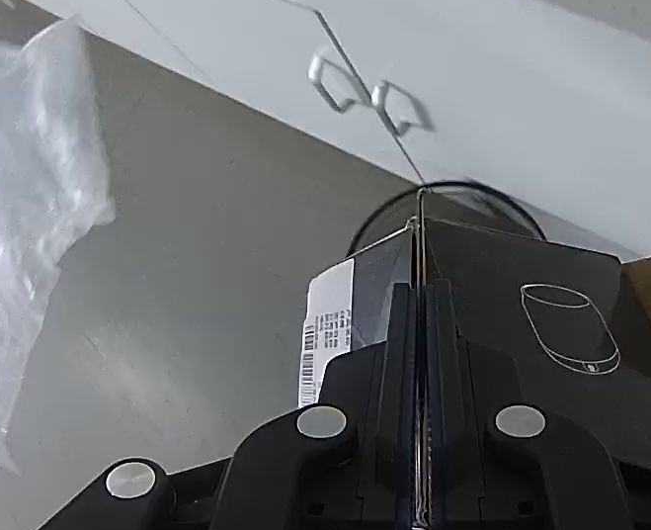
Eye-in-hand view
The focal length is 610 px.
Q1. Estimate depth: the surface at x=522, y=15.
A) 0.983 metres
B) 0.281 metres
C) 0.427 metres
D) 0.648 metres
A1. B

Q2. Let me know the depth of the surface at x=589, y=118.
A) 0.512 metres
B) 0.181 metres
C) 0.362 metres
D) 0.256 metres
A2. C

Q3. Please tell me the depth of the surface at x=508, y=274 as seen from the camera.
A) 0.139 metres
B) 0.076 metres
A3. A

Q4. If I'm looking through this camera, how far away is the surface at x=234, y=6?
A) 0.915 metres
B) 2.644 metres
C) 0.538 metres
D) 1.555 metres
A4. C

